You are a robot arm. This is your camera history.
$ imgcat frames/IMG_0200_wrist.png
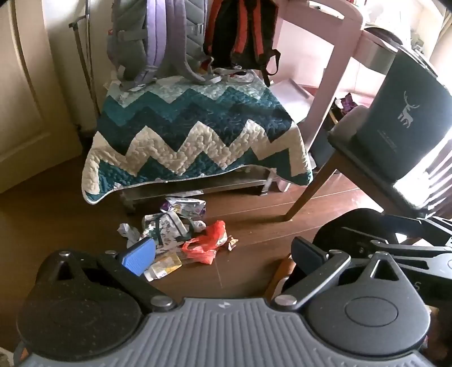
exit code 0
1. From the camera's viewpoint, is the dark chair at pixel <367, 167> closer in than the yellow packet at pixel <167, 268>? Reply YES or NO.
YES
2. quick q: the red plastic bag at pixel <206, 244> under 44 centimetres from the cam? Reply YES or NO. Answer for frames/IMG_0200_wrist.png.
NO
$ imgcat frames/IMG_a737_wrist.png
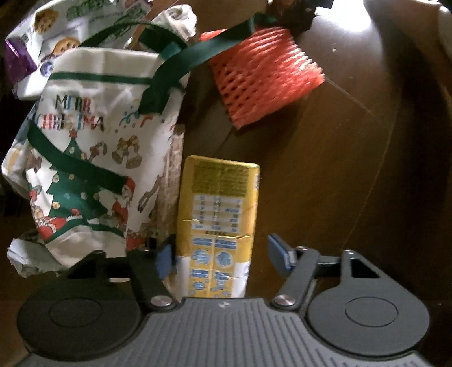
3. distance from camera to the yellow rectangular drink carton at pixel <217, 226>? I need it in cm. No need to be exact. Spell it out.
eleven centimetres
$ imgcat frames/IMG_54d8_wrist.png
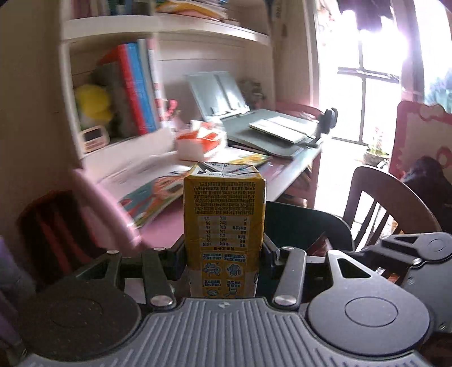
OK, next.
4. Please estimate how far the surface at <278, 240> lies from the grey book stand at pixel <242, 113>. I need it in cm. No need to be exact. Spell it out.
sixty-eight centimetres
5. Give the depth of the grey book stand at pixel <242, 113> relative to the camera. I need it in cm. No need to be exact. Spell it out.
ninety-two centimetres
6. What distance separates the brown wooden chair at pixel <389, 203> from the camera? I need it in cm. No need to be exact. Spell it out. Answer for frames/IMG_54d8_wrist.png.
thirty-seven centimetres
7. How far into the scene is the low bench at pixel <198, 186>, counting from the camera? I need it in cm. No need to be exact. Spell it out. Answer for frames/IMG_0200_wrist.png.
seventy-six centimetres
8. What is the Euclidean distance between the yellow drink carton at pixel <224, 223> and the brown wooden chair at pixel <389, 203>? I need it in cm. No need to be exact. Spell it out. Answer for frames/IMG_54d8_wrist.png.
forty-six centimetres
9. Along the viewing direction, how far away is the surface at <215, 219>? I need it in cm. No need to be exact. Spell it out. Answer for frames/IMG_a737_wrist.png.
eleven centimetres
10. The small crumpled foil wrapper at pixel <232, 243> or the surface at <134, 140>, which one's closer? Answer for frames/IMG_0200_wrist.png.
the surface at <134, 140>
